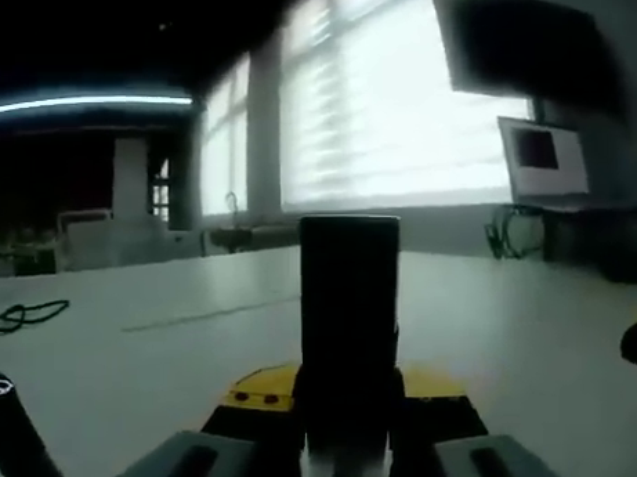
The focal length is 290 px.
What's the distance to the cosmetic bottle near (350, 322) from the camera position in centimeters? The depth of the cosmetic bottle near (350, 322) is 9.2 cm.
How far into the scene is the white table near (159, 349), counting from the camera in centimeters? The distance from the camera to the white table near (159, 349) is 24.9 cm.
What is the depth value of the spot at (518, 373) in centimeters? The spot at (518, 373) sits 16.8 cm from the camera.
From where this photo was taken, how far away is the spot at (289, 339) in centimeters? From the viewpoint of this photo, the spot at (289, 339) is 28.4 cm away.
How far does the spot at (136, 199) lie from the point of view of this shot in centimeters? The depth at the spot at (136, 199) is 389.5 cm.
